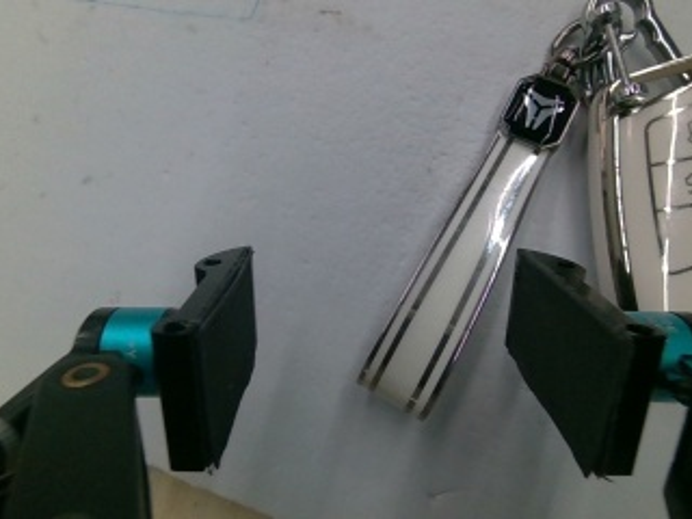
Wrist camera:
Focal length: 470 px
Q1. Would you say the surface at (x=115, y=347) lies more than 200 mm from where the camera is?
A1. No

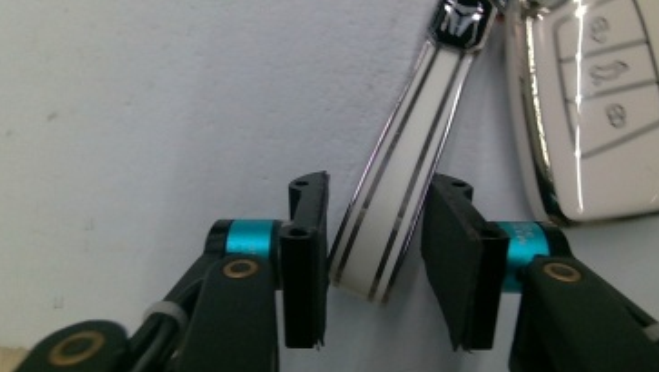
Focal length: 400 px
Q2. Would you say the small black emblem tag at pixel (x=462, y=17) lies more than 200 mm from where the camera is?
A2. No

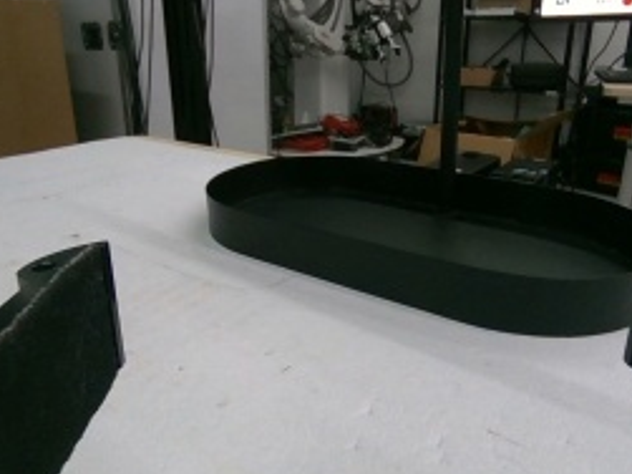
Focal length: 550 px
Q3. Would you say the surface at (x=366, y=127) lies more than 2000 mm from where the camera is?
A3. Yes

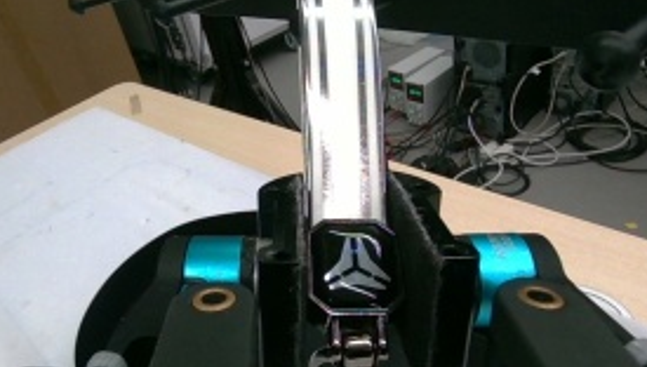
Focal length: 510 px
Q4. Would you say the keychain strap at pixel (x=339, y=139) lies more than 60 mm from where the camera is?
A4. Yes

